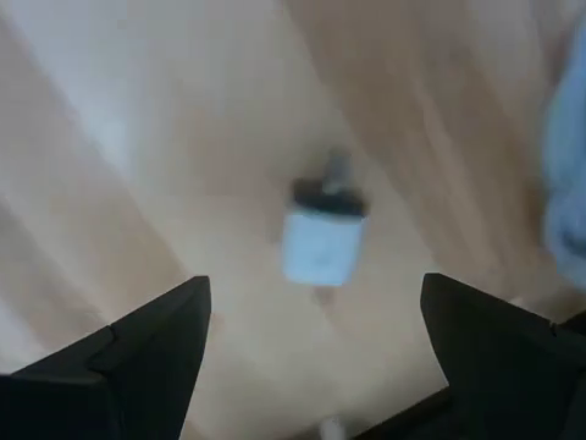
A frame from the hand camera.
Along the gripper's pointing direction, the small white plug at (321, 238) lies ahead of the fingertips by 4.1 cm.
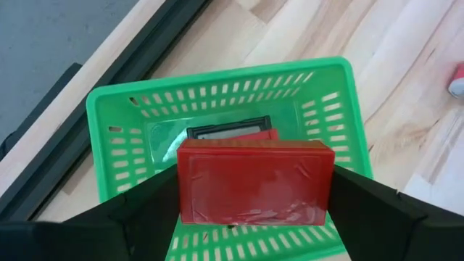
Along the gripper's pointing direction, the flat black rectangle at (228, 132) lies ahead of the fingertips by 6.7 cm.
